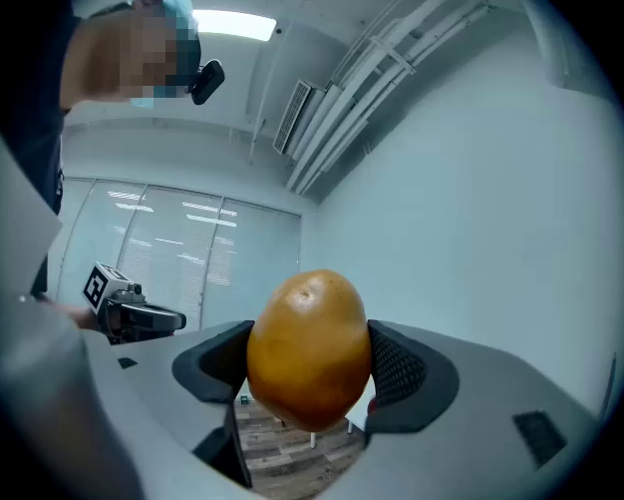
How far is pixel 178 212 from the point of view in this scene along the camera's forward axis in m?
1.444

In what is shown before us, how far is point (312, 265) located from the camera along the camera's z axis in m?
2.037

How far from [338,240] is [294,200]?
3.239 feet

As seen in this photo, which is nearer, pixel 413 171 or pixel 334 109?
pixel 413 171

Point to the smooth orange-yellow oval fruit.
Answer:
(307, 344)

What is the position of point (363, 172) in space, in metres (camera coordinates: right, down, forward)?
(0.568, -0.862, 1.509)

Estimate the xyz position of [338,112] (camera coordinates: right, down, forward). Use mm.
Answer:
(247, -1301, 1115)

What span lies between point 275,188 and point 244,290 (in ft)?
4.962

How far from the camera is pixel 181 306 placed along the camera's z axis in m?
1.228

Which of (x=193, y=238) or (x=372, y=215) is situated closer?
(x=372, y=215)

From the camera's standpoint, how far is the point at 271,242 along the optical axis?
1893 mm

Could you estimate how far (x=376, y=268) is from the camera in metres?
1.181

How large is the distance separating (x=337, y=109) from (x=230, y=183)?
5.277 ft

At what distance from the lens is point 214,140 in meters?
1.898

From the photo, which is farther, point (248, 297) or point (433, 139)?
point (248, 297)

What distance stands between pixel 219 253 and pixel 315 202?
5.294ft

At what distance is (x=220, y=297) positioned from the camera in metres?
1.448

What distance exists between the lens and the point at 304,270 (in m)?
1.963
